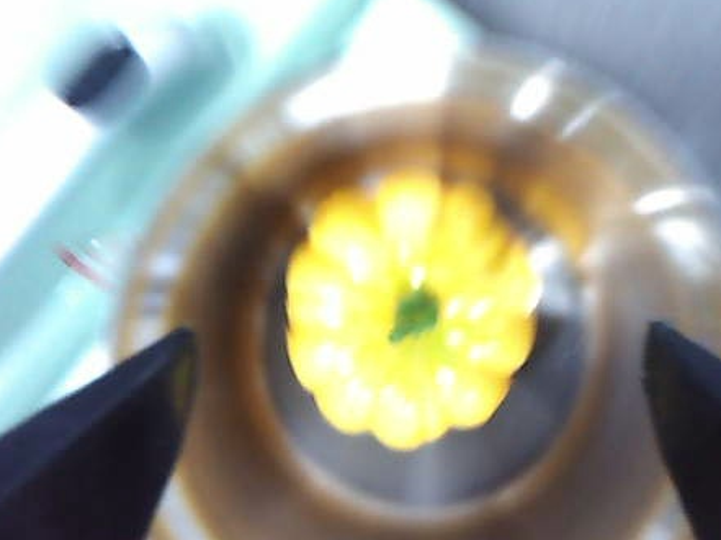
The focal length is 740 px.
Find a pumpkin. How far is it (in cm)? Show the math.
Location: (409, 324)
Endpoints: (413, 172), (413, 449)
Span in the image = 449 - 172 = 277 px
Physical span ≈ 8.0 cm
Depth = focal length × physical span / span in the image = 740 × 8.0 / 277 = 21.4 cm
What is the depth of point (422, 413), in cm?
21.2
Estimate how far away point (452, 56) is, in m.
0.182
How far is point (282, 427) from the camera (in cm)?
23.8
